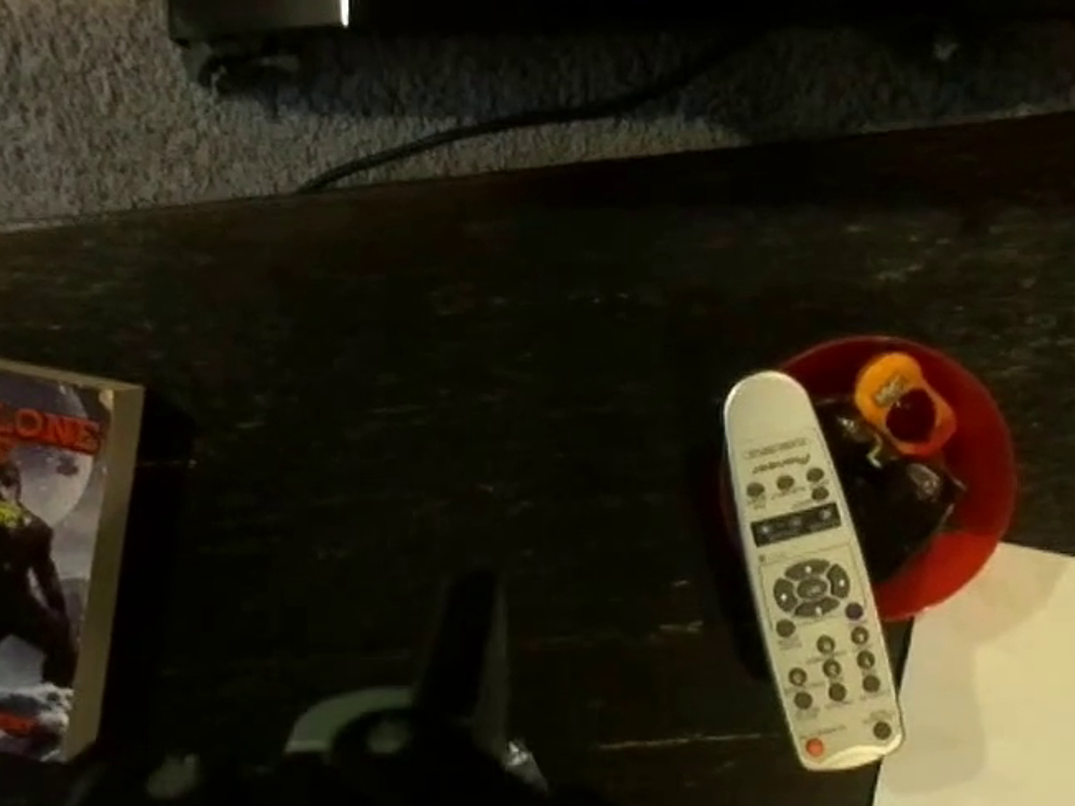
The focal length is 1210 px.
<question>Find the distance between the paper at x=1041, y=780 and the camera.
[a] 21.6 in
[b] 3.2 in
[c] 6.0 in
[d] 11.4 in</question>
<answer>[a]</answer>
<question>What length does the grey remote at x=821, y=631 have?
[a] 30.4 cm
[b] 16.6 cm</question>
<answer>[b]</answer>
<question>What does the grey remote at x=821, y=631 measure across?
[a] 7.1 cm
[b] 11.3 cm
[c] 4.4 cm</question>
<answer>[c]</answer>
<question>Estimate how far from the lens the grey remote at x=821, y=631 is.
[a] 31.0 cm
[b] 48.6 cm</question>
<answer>[b]</answer>
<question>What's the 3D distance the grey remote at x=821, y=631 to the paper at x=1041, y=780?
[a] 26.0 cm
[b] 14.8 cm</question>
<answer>[b]</answer>
